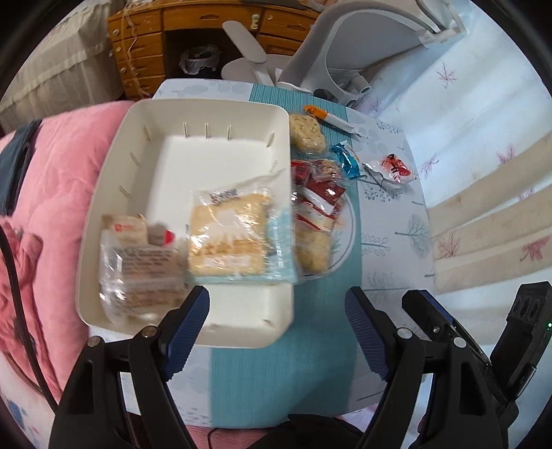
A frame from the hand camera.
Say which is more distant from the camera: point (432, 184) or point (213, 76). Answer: Point (213, 76).
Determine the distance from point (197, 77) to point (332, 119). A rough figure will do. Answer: 128 cm.
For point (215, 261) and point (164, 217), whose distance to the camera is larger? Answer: Point (164, 217).
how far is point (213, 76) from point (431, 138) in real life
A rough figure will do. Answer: 141 cm.
